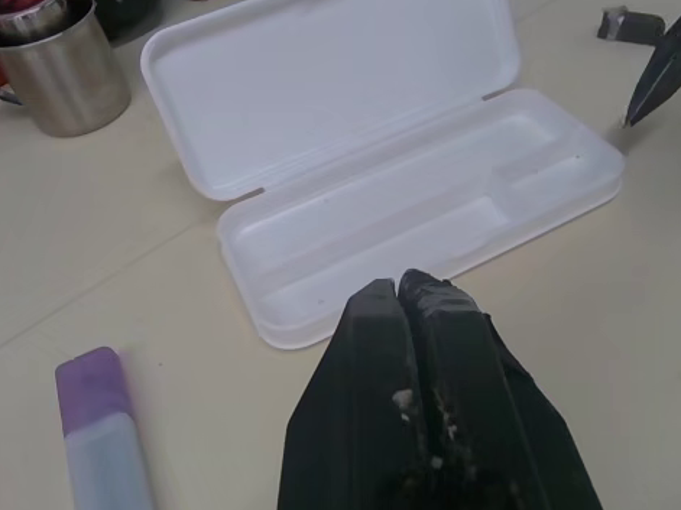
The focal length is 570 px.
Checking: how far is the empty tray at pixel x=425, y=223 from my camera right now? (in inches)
12
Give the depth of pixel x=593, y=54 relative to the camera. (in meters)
0.38
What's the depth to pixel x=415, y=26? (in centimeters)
31
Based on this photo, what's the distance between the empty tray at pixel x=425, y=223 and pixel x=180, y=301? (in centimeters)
13
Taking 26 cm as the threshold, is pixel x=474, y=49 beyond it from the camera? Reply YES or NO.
YES.
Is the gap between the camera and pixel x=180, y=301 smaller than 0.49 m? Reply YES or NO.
YES.
